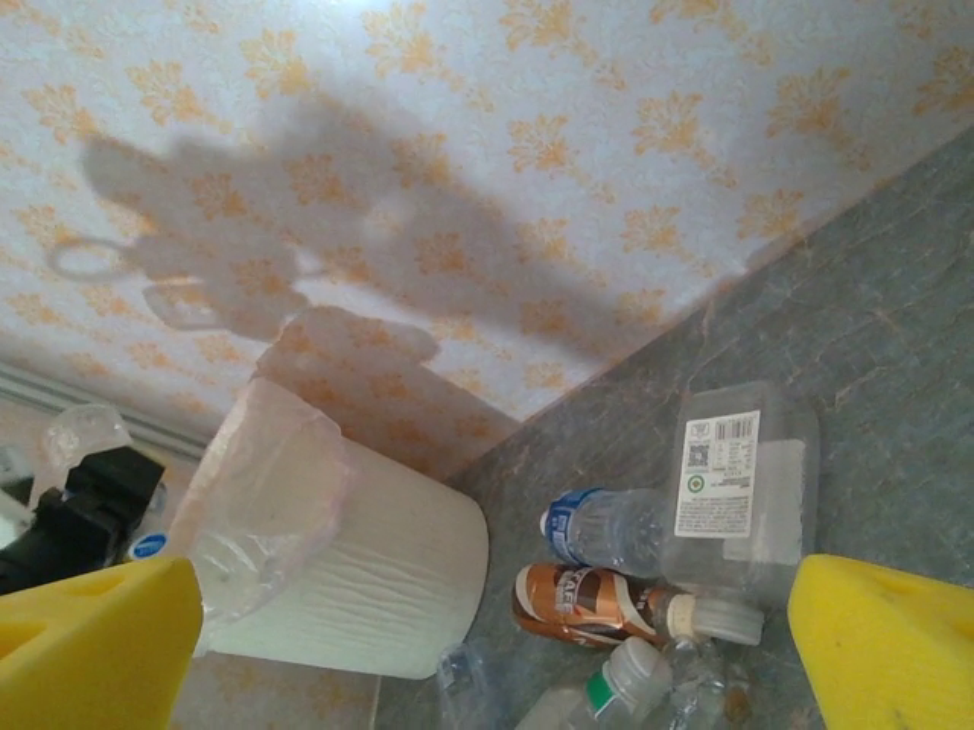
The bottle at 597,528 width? Roughly 5.7 cm
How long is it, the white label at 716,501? Roughly 8.2 cm
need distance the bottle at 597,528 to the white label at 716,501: Roughly 9.6 cm
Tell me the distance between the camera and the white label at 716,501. Roughly 39.0 cm
